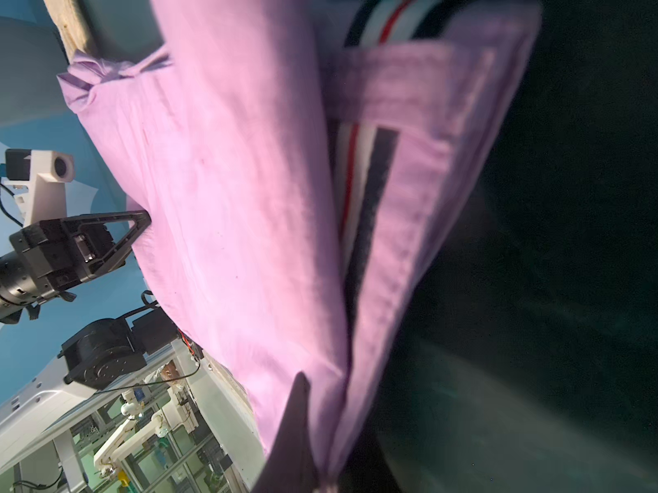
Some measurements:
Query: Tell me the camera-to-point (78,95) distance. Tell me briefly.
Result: 0.270m or so.
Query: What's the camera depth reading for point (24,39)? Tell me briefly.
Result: Estimated at 0.334m.
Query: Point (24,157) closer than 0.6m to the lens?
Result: Yep.
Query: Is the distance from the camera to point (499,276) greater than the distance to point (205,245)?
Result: Nope.
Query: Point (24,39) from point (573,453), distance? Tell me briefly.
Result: My estimate is 0.618m.
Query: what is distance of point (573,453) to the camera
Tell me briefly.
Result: Somewhere near 0.080m.
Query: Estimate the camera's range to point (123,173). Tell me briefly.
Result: Close to 0.275m.
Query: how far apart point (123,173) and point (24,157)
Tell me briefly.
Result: That's roughly 0.085m.
